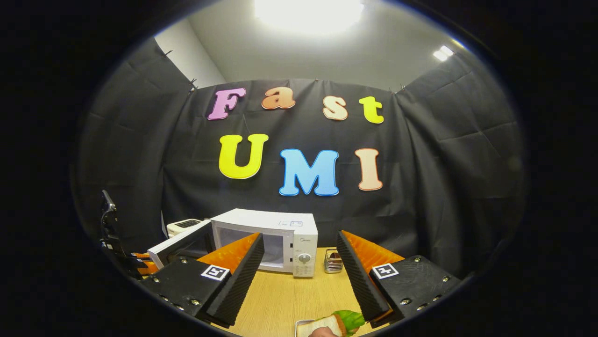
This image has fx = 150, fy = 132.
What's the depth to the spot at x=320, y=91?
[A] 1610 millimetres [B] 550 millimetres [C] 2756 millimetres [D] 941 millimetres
D
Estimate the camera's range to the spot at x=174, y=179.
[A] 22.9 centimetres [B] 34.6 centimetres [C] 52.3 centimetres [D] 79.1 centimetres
D
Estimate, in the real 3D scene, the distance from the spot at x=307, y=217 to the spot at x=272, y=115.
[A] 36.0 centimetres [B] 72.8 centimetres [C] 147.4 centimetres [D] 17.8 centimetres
B
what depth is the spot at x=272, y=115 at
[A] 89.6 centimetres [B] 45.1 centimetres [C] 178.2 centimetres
A
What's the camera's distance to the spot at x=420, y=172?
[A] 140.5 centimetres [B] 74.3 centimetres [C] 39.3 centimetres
B
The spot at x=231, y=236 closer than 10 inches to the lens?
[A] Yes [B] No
B
